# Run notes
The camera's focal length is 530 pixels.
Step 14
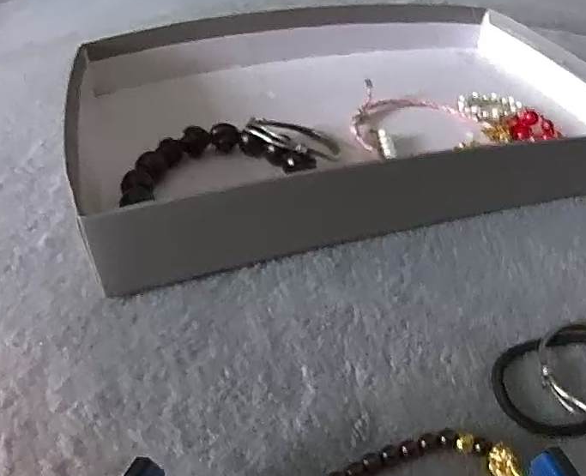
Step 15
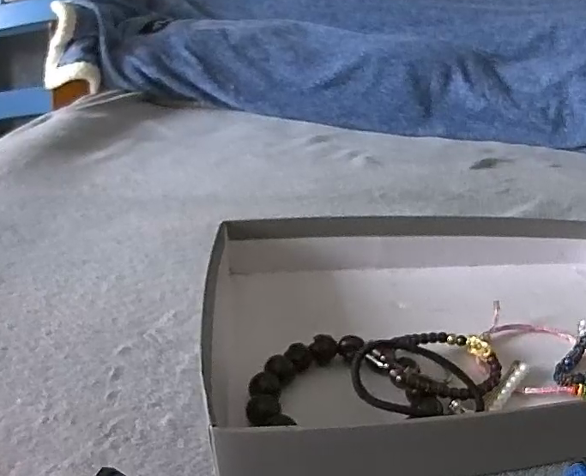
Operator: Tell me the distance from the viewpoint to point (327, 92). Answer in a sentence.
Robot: From the lens, point (327, 92) is about 95.1 cm away.
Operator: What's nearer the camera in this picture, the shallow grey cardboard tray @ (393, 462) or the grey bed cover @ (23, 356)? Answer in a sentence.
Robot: Between the grey bed cover @ (23, 356) and the shallow grey cardboard tray @ (393, 462), the nearer to the camera turns out to be the shallow grey cardboard tray.
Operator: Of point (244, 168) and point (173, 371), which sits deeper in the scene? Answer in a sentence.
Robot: Between point (244, 168) and point (173, 371), the more distant from the lens is point (244, 168).
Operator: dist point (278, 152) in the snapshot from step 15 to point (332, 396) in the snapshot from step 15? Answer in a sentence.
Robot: The direct distance between point (278, 152) in the snapshot from step 15 and point (332, 396) in the snapshot from step 15 works out to 46.3 cm.
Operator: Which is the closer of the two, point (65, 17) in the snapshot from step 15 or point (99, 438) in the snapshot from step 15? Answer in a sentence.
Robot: Comparing how far point (65, 17) in the snapshot from step 15 and point (99, 438) in the snapshot from step 15 are from the camera, the nearer is point (99, 438) in the snapshot from step 15.
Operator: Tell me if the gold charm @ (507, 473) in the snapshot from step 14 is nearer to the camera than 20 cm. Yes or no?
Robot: yes
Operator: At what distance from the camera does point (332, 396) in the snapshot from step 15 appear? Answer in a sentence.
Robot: The range from the camera to point (332, 396) in the snapshot from step 15 is 22.6 cm.
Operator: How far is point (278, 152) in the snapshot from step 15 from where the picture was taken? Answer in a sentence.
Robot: Point (278, 152) in the snapshot from step 15 sits 65.2 cm from the camera.
